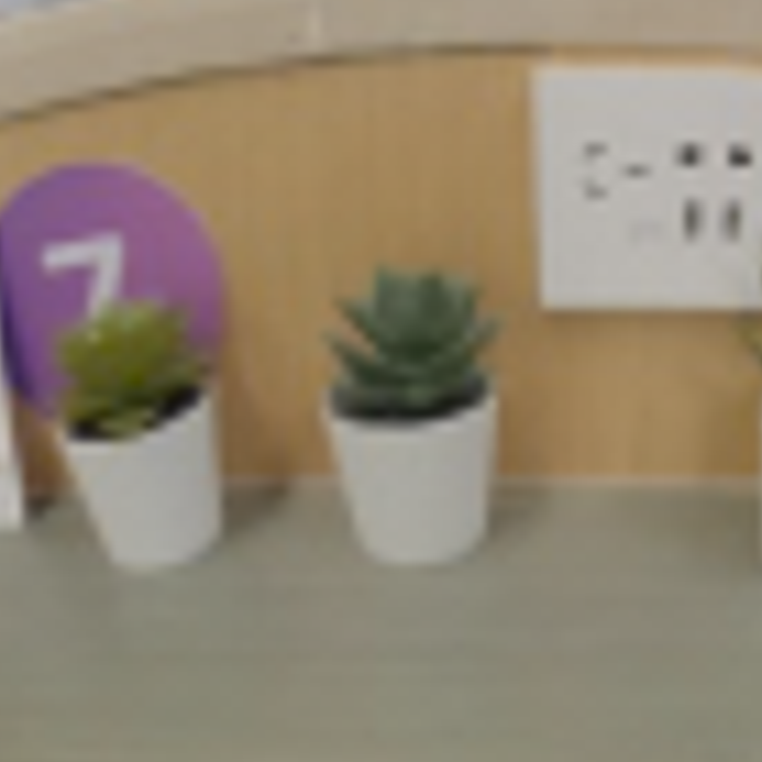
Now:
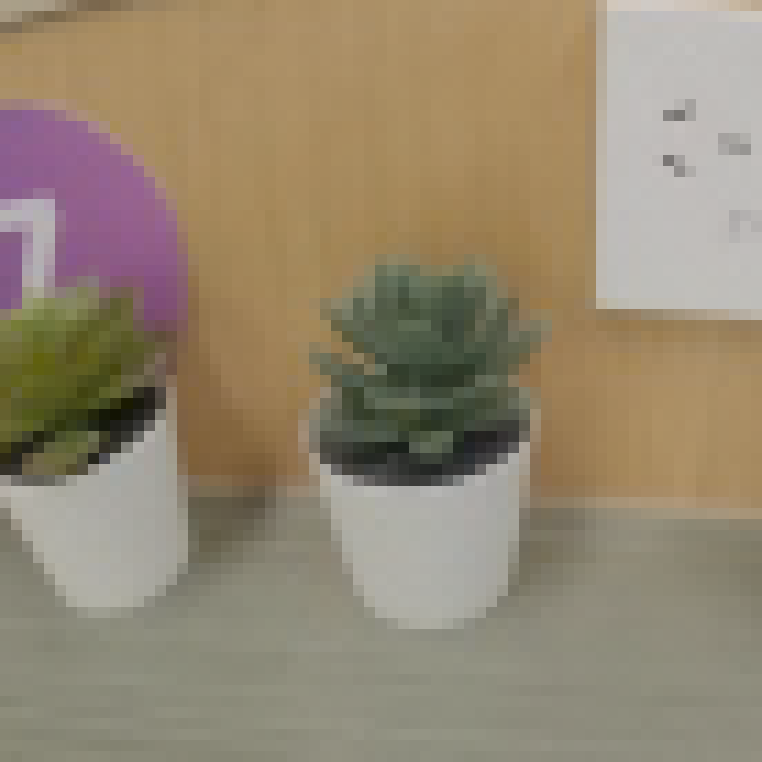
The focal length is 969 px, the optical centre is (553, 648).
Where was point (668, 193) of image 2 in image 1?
[590, 213]
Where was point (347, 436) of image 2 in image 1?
[354, 397]
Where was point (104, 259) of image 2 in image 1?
[160, 285]
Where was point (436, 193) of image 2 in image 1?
[418, 226]
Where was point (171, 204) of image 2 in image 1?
[215, 241]
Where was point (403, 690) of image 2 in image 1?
[399, 606]
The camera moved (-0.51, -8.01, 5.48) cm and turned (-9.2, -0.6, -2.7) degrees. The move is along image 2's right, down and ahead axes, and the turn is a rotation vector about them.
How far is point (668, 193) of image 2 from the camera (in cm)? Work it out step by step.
Match in image 1: (590, 213)
Lens distortion: too large to triangulate
Estimated depth ≈ 22.4 cm
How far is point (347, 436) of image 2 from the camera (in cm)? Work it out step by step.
Match in image 1: (354, 397)
Lens distortion: too large to triangulate
Estimated depth ≈ 23.8 cm
